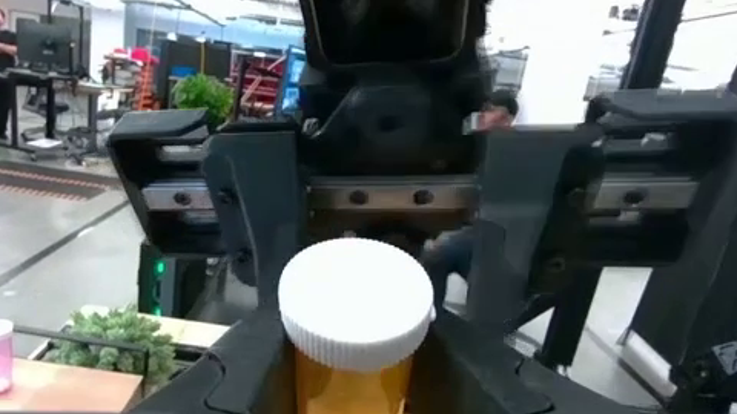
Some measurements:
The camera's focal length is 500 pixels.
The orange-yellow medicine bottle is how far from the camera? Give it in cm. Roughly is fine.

9

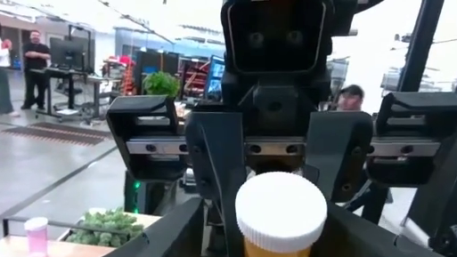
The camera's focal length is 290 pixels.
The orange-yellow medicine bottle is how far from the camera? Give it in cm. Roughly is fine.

9

